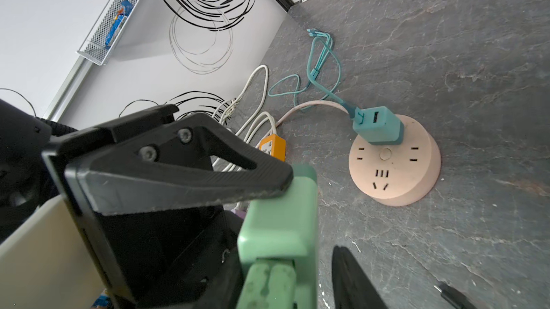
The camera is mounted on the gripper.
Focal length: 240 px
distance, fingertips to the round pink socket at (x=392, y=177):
0.204 m
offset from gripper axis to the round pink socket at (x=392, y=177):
right 0.118 m, down 0.080 m
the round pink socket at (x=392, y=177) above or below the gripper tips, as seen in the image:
above
